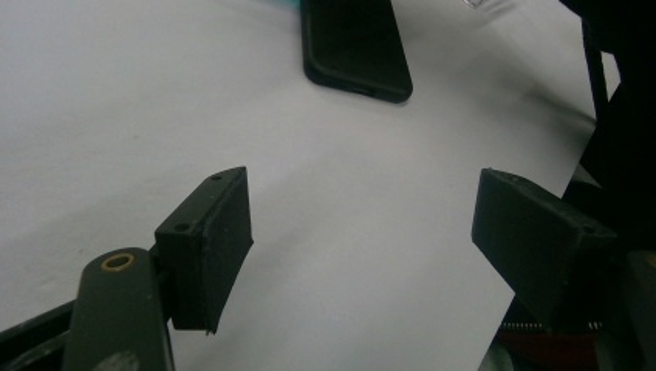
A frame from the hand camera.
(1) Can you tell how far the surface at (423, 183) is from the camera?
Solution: Roughly 20.7cm.
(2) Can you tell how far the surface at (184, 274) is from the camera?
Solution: Roughly 6.7cm.
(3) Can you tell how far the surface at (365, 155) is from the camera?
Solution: Roughly 19.8cm.
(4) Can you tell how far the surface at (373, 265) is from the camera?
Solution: Roughly 16.8cm.
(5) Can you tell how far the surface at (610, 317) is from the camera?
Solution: Roughly 6.5cm.
